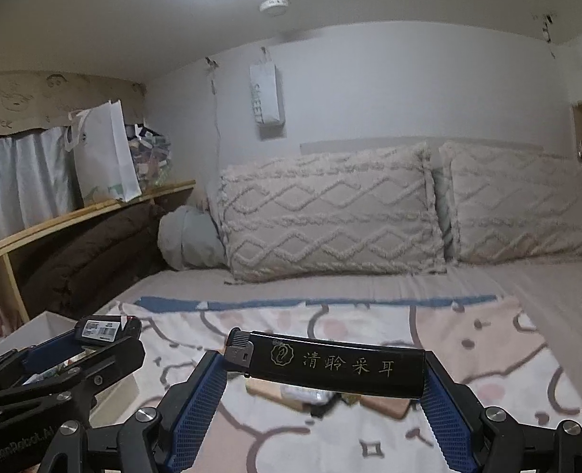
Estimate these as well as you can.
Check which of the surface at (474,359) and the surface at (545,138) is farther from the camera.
surface at (545,138)
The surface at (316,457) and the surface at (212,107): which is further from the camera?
surface at (212,107)
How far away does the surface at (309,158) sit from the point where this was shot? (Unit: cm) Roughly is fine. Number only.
91
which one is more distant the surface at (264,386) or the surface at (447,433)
surface at (264,386)
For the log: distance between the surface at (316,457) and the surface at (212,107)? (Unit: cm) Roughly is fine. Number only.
144
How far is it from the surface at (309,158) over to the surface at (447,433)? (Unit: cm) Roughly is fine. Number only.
90
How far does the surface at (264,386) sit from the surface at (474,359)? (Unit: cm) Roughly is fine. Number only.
33
